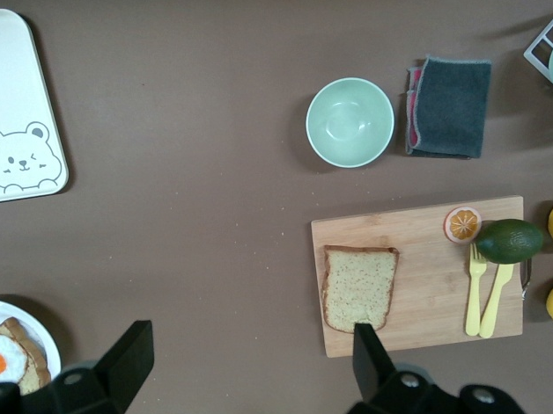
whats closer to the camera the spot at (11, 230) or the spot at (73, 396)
the spot at (73, 396)
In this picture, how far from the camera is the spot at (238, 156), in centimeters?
about 52.7 centimeters
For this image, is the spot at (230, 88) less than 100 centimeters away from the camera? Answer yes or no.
yes
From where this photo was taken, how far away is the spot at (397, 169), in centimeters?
about 52.7 centimeters
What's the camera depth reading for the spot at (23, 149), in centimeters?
about 52.6 centimeters
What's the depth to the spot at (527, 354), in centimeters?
about 58.0 centimeters
